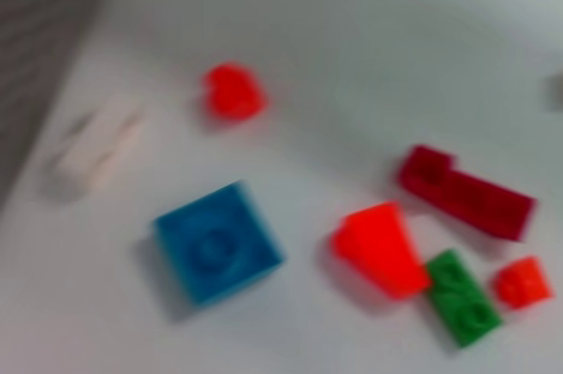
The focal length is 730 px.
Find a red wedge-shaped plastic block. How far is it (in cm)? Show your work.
Location: (372, 239)
Edge pixels: (358, 212), (397, 297)
Size in the image = sqrt((397 - 358)^2 + (297 - 212)^2) = 94 px
Physical size ≈ 3.1 cm
Depth = focal length * physical size / size in the image = 730 * 3.1 / 94 = 24.1 cm
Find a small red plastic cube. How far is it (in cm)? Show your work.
Location: (521, 284)
Edge pixels: (498, 295), (543, 274)
Size in the image = sqrt((543 - 498)^2 + (295 - 274)^2) = 50 px
Physical size ≈ 1.8 cm
Depth = focal length * physical size / size in the image = 730 * 1.8 / 50 = 26.3 cm
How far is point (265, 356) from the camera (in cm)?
24.1
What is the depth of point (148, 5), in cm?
27.4
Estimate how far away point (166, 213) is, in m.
0.250
